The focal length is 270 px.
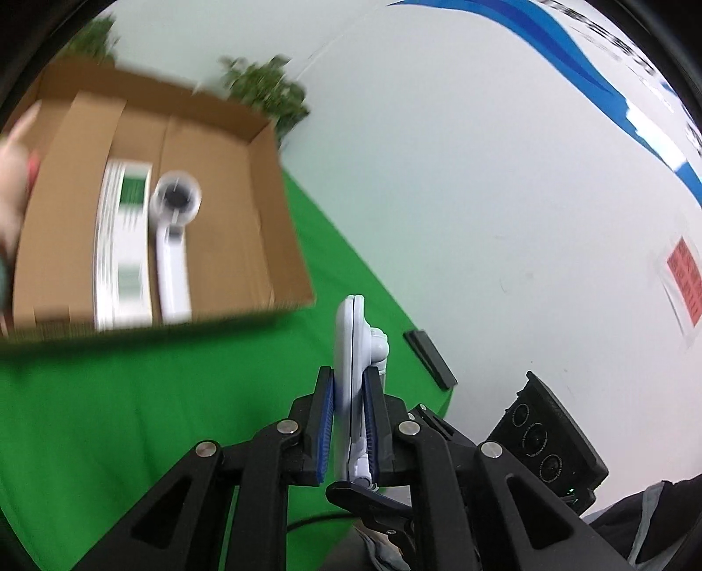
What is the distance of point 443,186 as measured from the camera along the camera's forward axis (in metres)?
0.689

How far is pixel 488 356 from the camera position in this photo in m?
0.672

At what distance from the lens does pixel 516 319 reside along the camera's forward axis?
2.044 ft

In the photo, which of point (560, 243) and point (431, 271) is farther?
point (431, 271)

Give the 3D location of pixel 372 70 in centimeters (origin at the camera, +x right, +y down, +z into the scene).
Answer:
(7.8, -85.7, 73.8)

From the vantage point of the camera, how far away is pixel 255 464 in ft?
0.200

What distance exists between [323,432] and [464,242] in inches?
27.79

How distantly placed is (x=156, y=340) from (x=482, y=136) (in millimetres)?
862

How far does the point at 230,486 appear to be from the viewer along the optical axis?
0.064 m

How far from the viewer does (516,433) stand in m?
0.178

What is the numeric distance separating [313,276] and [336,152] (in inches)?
21.65

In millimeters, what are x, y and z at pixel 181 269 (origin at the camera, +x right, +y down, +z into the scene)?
(-194, -34, 263)

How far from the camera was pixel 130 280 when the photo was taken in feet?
0.682

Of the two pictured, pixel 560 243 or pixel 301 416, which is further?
pixel 560 243

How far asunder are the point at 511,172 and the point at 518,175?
21 millimetres

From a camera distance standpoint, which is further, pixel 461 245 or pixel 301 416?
pixel 461 245

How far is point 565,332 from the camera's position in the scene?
0.546m

